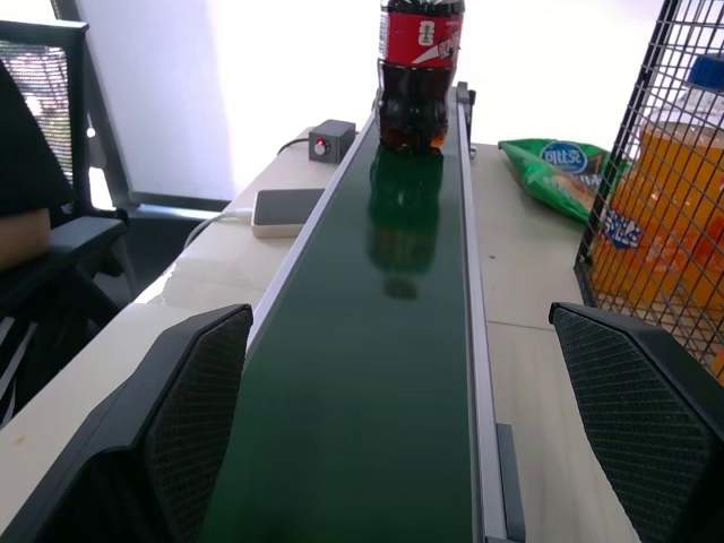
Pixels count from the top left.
depth reading for the small control box at (x=332, y=137):
55.5 centimeters.
camera depth of the spot at (x=346, y=347):
17.5 centimeters.
camera range to the spot at (x=463, y=260):
22.8 centimeters.
Euclidean distance the spot at (x=635, y=126) to the bottle at (x=420, y=68):
15.4 centimeters.
the bottle at (x=420, y=68) z-depth:
32.1 centimeters.
the spot at (x=652, y=205) depth:
28.5 centimeters.
depth of the spot at (x=330, y=186):
30.5 centimeters.
